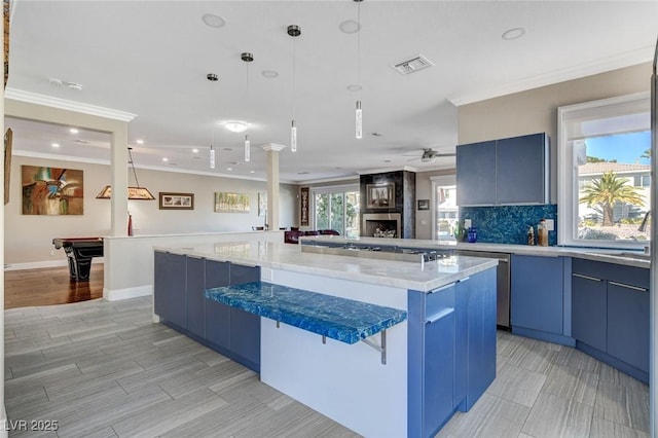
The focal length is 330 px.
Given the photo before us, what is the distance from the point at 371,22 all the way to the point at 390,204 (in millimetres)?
7541

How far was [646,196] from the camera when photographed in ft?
9.84

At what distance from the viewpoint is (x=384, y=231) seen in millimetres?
9969

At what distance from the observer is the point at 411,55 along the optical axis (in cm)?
302

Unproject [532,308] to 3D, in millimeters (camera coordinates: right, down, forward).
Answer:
(1939, 859, 3199)

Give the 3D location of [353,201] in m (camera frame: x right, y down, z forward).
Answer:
(0.85, -0.64, 11.83)

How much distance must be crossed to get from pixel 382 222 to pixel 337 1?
26.5 feet

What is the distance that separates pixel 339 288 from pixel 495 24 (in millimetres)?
2312

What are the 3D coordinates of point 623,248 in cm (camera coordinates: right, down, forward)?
(271, 27, 308)

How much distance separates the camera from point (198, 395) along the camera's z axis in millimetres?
2225

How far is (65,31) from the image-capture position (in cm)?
266

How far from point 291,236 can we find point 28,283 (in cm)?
512

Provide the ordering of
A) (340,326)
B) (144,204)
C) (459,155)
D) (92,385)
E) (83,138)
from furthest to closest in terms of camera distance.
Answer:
(144,204)
(83,138)
(459,155)
(92,385)
(340,326)

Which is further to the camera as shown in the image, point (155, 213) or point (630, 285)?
point (155, 213)

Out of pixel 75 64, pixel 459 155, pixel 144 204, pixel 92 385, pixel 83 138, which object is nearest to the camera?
pixel 92 385

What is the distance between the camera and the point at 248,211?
1173cm

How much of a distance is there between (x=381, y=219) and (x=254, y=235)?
4.69 meters

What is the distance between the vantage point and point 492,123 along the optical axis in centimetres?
384

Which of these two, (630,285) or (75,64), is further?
(75,64)

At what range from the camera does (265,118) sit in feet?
16.2

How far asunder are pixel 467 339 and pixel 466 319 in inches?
4.9

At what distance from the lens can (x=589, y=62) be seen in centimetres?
313

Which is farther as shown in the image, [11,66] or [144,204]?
[144,204]
